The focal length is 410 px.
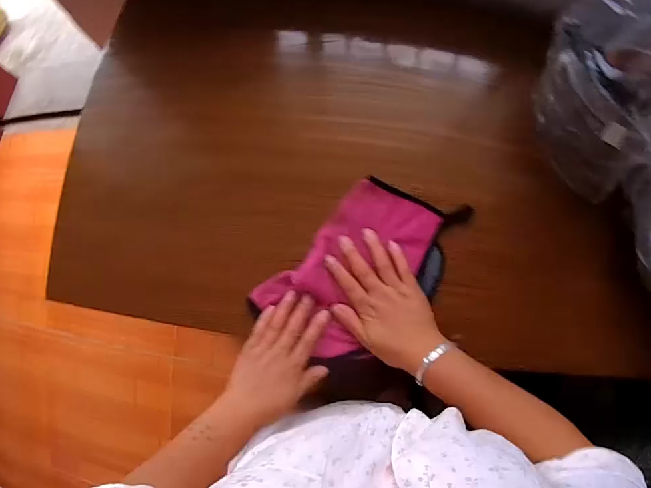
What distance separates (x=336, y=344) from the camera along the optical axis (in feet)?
1.628

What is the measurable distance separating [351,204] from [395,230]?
0.212ft

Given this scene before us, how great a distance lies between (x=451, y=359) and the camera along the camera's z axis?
1.391ft

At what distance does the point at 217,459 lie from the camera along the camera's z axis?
0.356 metres

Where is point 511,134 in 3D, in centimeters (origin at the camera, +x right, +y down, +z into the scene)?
(25.9, -16.3, 52.8)

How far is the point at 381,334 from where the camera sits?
0.472 m

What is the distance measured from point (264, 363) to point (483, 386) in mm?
250

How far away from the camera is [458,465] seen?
243 millimetres

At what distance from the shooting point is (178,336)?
1.354 m

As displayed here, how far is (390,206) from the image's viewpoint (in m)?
0.521

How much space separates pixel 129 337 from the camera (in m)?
1.306

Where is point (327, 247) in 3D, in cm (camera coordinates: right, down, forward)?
(0.3, 0.5, 50.5)

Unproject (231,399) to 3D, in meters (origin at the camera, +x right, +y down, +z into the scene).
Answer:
(-0.111, 0.175, 0.438)

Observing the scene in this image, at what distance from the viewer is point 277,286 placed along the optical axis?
0.511 m
